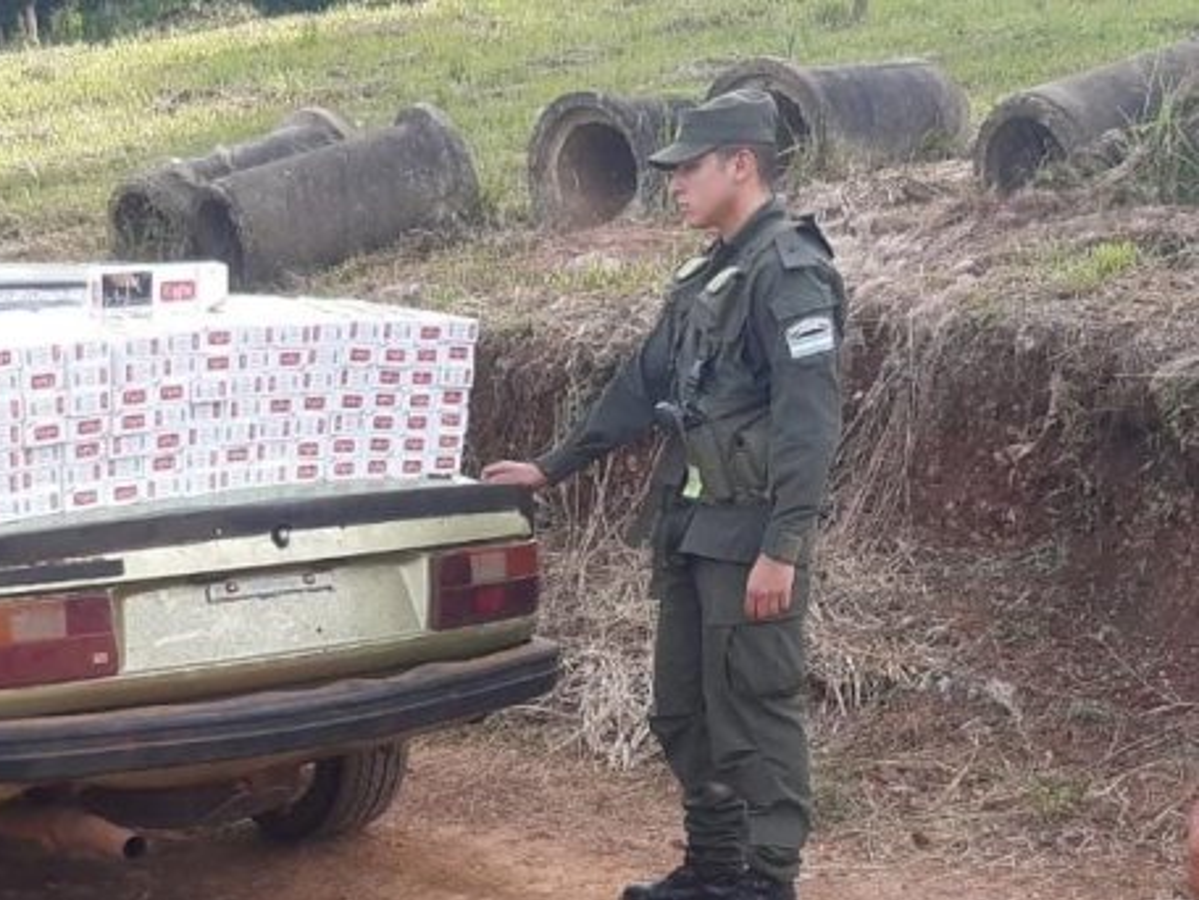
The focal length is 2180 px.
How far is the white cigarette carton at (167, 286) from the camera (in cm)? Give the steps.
Opposite edges: (89, 290), (229, 283)
Real size ≈ 29.6 cm
Size in the image = √((229 - 89)² + (290 - 283)²) = 140 px
Depth = focal length · real size / size in the image = 2180 · 29.6 / 140 = 460.9 cm
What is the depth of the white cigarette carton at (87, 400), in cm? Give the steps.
Opposite edges: (69, 403), (113, 402)
Real size ≈ 8.7 cm
Size in the image = √((113 - 69)² + (403 - 402)²) = 44 px
Depth = focal length · real size / size in the image = 2180 · 8.7 / 44 = 431.0 cm
